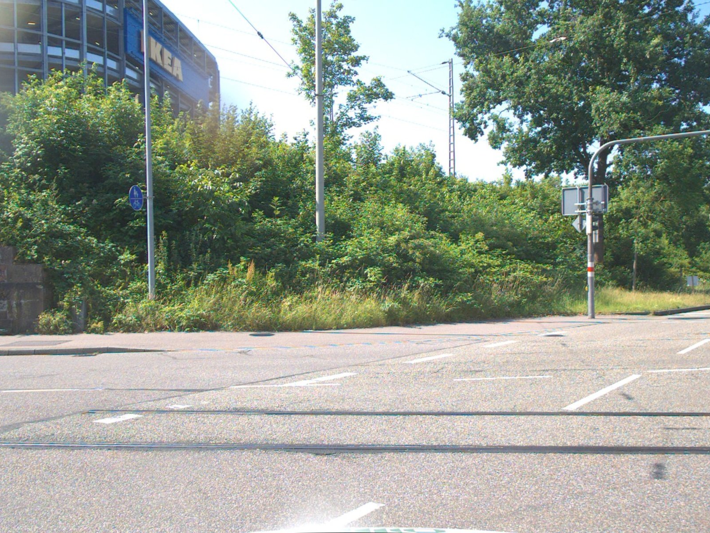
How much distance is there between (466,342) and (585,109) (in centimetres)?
2496

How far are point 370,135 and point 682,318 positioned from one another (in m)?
17.9

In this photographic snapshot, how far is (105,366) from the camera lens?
40.6 ft

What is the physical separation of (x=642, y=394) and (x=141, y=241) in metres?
15.6

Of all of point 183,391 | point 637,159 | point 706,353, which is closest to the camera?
point 183,391

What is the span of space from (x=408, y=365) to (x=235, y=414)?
4.42 m

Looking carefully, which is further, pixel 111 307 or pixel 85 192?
pixel 85 192

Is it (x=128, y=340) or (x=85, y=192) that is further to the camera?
(x=85, y=192)

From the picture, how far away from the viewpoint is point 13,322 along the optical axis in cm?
1782

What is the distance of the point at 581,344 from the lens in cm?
1436

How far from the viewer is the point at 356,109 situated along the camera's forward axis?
29.2 metres

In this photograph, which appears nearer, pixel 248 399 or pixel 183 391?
pixel 248 399

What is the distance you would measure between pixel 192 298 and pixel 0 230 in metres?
5.13

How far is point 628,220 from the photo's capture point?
39.5m

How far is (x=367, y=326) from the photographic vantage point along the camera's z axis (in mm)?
19127

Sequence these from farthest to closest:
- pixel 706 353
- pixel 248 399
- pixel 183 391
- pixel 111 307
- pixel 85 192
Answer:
1. pixel 85 192
2. pixel 111 307
3. pixel 706 353
4. pixel 183 391
5. pixel 248 399

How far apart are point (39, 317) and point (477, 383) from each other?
12.5m

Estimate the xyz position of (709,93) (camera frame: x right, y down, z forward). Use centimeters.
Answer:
(1834, -849, 3708)

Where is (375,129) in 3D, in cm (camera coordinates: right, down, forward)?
(100, -649, 3551)

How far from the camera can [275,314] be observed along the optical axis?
60.0ft

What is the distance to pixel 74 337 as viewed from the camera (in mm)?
16838

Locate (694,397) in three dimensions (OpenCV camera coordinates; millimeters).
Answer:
(3884, 1428, 8232)

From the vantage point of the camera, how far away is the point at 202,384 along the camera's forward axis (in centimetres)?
986
